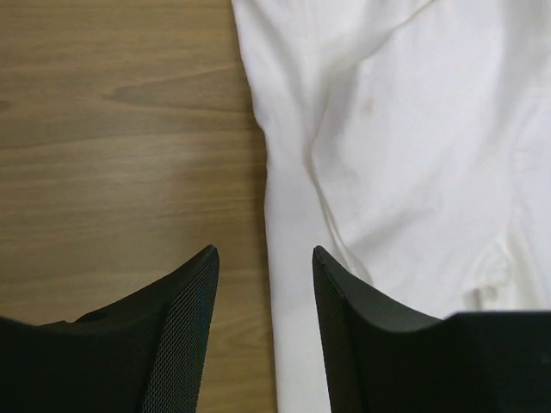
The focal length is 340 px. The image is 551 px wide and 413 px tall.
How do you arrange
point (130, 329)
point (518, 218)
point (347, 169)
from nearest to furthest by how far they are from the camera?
point (130, 329) → point (347, 169) → point (518, 218)

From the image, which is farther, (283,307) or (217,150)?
(283,307)

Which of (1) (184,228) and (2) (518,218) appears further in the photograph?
(2) (518,218)

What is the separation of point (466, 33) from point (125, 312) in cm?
26.1

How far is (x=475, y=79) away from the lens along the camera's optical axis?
231 millimetres

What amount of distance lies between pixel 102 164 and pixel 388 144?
0.184 meters

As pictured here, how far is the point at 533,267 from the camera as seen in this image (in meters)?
0.269

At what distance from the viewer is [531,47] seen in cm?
23.5

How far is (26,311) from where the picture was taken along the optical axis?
20.8cm

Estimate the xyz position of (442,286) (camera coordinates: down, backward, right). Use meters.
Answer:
(0.058, -0.256, 0.126)

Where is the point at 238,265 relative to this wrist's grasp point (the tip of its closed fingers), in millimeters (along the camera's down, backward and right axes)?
(18, -78, -20)

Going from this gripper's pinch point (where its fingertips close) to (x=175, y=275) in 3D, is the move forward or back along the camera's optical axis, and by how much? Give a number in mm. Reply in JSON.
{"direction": "back", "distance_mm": 42}

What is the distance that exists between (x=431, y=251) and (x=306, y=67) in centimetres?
15.9

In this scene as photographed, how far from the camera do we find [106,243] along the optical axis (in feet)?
0.688

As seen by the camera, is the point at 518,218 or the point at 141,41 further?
the point at 518,218

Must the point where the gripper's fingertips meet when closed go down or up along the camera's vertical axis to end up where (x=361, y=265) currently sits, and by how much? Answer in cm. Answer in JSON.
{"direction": "down", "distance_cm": 2.1}

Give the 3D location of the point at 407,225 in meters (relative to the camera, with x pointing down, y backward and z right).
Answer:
(0.011, -0.243, 0.094)

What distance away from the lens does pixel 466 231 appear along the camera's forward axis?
0.253 metres

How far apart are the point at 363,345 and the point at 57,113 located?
0.209m

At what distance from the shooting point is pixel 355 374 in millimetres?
69

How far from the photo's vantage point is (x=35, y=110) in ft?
0.622

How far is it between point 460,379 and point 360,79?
0.211m

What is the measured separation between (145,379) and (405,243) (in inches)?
8.39

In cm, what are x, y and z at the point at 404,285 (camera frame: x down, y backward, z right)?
(5.6, -25.0, 9.4)

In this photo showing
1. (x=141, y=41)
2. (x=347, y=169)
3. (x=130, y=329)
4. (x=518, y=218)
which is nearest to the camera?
(x=130, y=329)

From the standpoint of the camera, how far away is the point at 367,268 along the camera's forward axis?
243mm

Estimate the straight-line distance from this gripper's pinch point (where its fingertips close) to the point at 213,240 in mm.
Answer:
81
